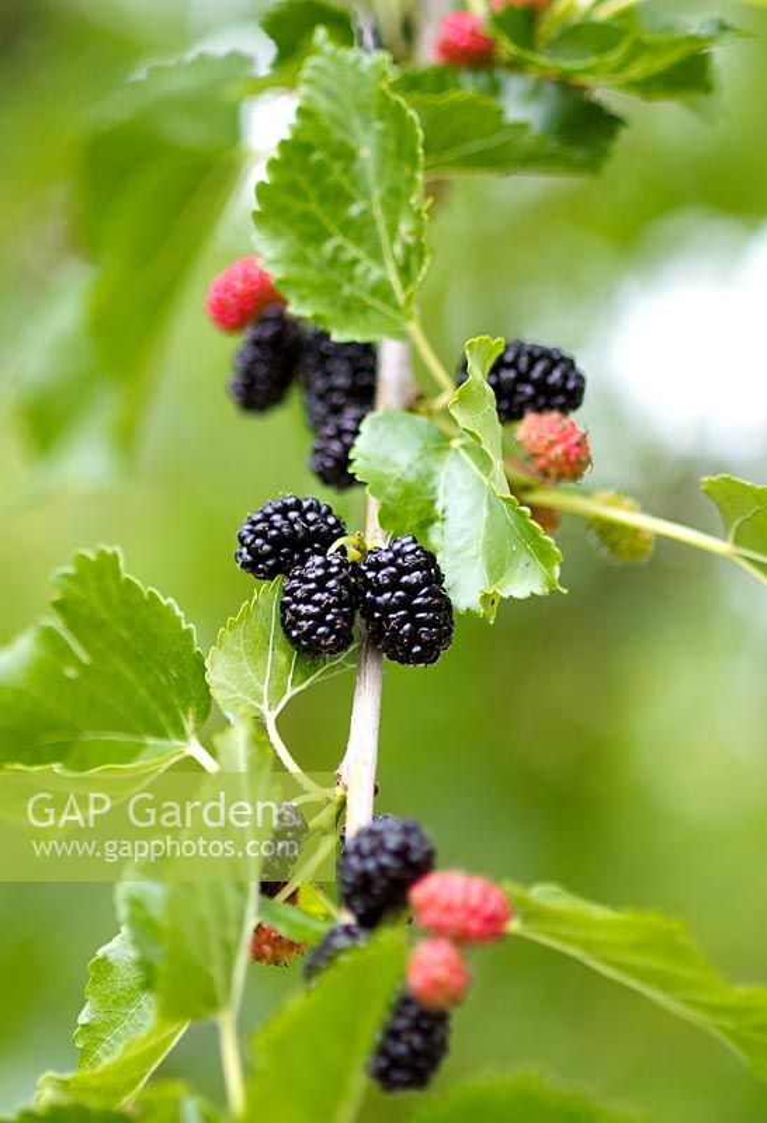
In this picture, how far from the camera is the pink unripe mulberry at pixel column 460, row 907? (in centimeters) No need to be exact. 31 centimeters
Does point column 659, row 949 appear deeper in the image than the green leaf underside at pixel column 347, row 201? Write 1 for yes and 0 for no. 0
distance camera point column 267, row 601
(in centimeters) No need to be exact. 37 centimeters
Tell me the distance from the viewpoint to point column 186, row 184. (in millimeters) 580 millimeters
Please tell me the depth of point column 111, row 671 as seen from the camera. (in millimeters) 364 millimeters
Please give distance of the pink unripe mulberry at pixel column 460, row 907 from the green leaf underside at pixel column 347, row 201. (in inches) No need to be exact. 6 inches
